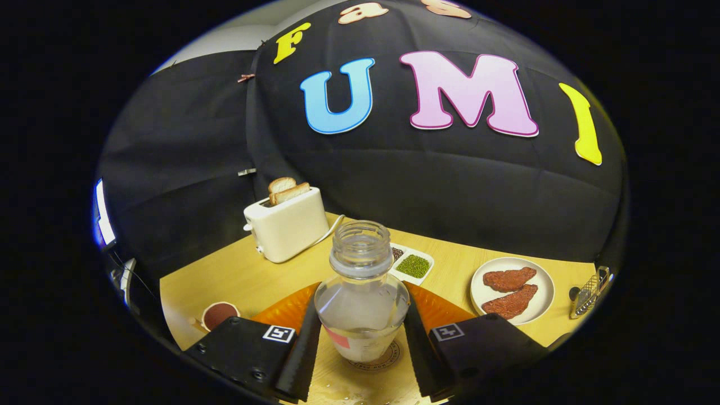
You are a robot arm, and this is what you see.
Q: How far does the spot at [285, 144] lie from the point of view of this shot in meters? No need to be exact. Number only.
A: 0.79
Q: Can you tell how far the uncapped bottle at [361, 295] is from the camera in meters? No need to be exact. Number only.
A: 0.10
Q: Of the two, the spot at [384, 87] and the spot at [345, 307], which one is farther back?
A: spot at [384, 87]
